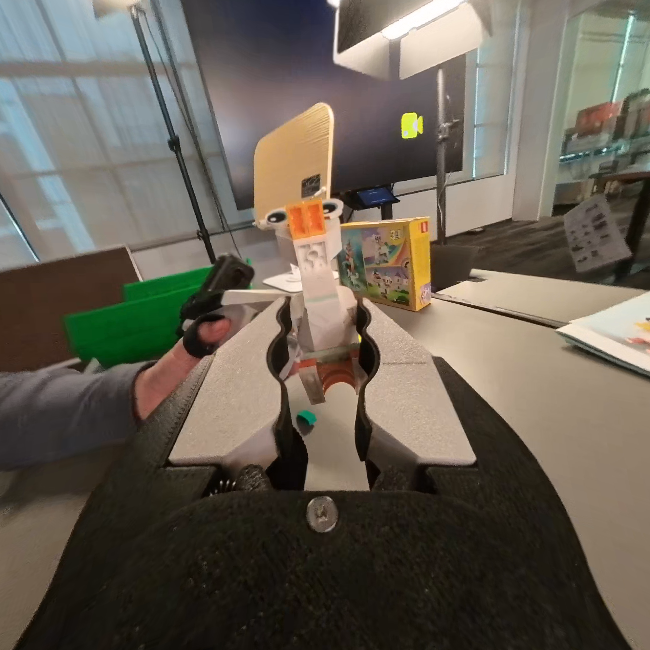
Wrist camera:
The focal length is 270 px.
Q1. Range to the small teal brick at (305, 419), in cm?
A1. Looks like 25.9 centimetres.

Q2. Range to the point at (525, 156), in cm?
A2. Looks like 418.1 centimetres.

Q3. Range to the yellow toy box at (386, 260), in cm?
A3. Looks like 45.2 centimetres.

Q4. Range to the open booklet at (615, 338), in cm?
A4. Looks like 27.2 centimetres.

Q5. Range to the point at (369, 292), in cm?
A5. Looks like 51.9 centimetres.

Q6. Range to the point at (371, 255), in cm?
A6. Looks like 47.7 centimetres.

